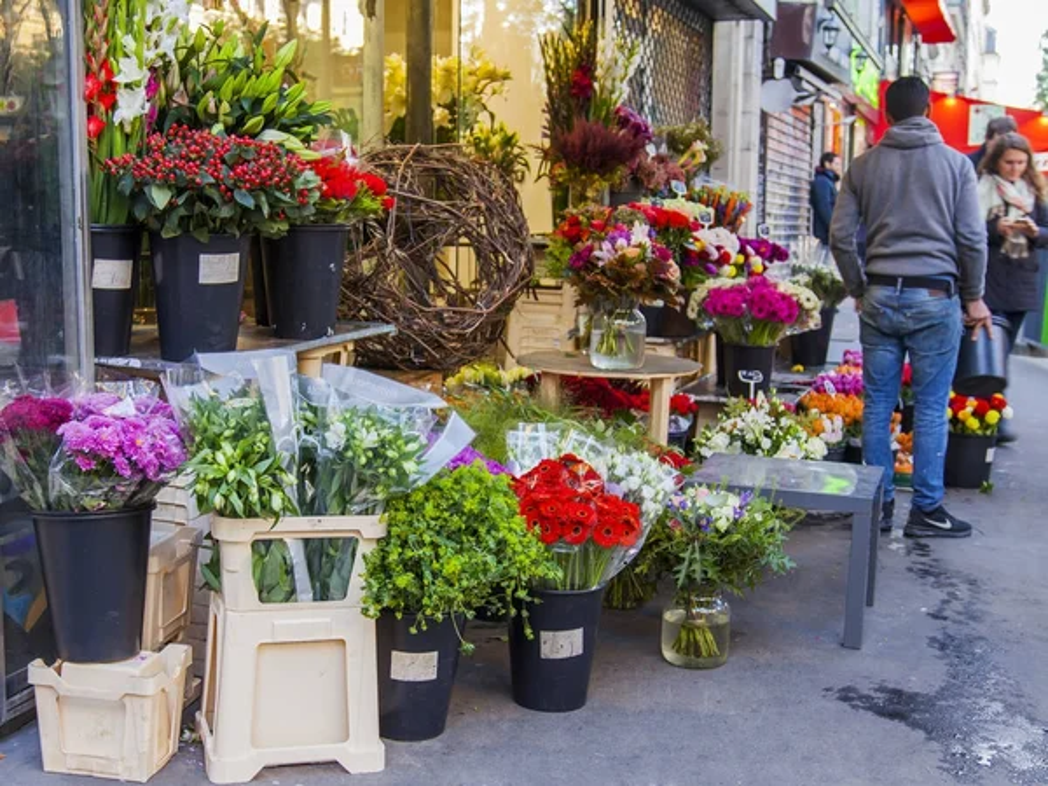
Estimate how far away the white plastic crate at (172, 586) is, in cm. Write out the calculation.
Edge pixels: (173, 524), (160, 648)
Real size ≈ 36.1 cm
Size in pixels = √((173 − 160)² + (648 − 524)²) = 125 px
Focal length ≈ 1330 px
Depth = focal length × real size / size in pixels = 1330 × 36.1 / 125 = 384.1 cm
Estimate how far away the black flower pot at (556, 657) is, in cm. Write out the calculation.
Edge pixels: (554, 589), (554, 712)
Real size ≈ 36.4 cm
Size in pixels = 712 − 589 = 123 px
Depth = focal length × real size / size in pixels = 1330 × 36.4 / 123 = 393.6 cm
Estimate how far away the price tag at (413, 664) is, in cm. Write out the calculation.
Edge pixels: (390, 666), (437, 667)
Real size ≈ 13.2 cm
Size in pixels = √((437 − 390)² + (667 − 666)²) = 47 px
Depth = focal length × real size / size in pixels = 1330 × 13.2 / 47 = 373.5 cm
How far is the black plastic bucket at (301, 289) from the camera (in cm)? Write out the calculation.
Edge pixels: (306, 224), (306, 340)
Real size ≈ 38.5 cm
Size in pixels = 340 − 224 = 116 px
Depth = focal length × real size / size in pixels = 1330 × 38.5 / 116 = 441.4 cm
